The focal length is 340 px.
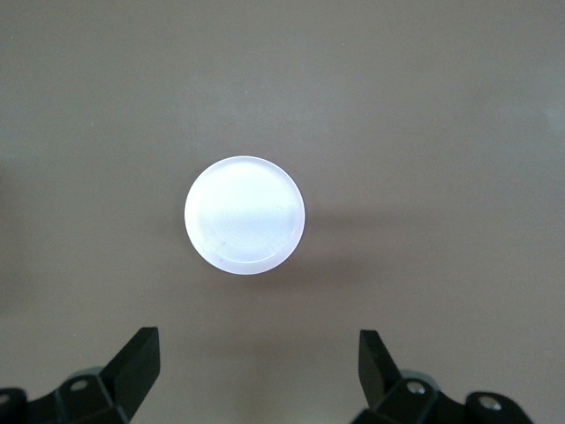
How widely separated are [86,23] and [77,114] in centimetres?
13.1

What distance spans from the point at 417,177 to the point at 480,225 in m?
0.13

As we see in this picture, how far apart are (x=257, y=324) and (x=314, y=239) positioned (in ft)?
0.57

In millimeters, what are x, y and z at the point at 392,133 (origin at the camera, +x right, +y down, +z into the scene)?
(165, -122, 523)

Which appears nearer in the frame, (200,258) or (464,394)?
(200,258)

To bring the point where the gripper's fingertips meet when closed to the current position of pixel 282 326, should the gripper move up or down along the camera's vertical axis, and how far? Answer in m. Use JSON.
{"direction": "down", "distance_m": 0.129}

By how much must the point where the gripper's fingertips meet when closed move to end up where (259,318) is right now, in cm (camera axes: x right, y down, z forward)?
(-3.2, 11.5, 40.4)

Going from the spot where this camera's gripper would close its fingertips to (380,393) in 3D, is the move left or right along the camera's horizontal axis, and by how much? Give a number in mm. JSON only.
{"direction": "right", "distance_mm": 44}

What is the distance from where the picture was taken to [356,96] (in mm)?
514

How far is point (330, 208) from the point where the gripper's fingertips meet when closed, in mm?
392

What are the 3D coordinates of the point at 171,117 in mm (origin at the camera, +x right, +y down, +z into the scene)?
(-171, -146, 515)

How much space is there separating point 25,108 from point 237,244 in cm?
37.9

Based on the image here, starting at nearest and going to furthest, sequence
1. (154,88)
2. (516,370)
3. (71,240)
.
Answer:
1. (154,88)
2. (71,240)
3. (516,370)

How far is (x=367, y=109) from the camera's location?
51.7 cm

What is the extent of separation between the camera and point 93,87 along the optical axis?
50.6cm

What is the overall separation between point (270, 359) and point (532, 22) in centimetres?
66.2

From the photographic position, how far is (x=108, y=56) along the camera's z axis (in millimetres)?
500

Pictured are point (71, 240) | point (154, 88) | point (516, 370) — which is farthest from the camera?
point (516, 370)

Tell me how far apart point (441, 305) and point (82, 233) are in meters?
0.60

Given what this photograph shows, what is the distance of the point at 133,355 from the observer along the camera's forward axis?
125mm

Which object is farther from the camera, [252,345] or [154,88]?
[252,345]

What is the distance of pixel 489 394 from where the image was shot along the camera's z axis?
99 millimetres

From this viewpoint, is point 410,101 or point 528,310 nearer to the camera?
point 410,101

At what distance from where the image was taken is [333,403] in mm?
594

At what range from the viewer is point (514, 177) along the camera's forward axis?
0.54 metres

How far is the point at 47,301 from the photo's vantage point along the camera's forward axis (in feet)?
1.83

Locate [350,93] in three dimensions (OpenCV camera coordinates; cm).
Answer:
(10.0, -18.1, 51.3)
